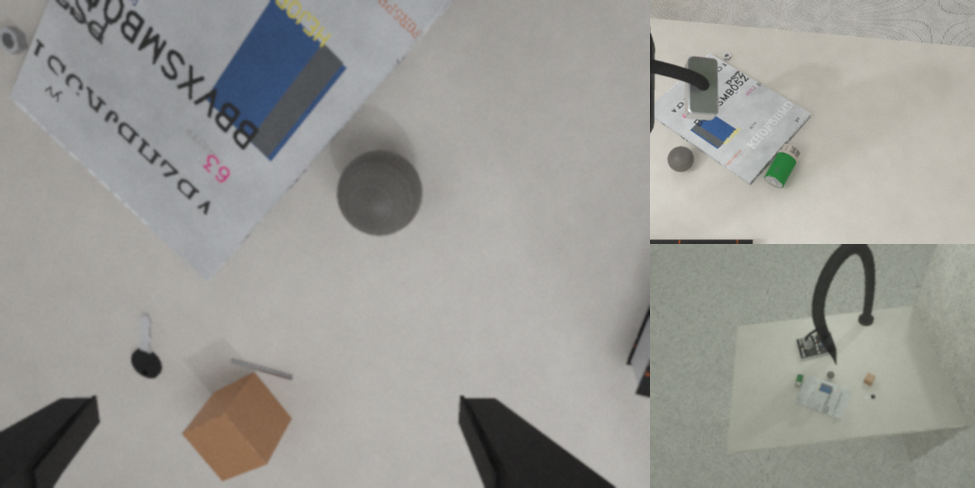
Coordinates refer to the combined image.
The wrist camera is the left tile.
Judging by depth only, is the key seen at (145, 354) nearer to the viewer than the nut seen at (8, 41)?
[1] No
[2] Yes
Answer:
1
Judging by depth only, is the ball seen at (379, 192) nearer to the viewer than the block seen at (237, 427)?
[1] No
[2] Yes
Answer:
2
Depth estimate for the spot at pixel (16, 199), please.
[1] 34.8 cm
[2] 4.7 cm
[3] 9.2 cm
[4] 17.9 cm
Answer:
1
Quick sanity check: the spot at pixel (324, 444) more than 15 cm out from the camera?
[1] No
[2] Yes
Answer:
2
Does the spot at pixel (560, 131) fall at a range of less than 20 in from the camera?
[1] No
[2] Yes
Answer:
2
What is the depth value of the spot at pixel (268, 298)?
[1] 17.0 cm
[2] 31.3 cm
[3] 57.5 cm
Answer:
2
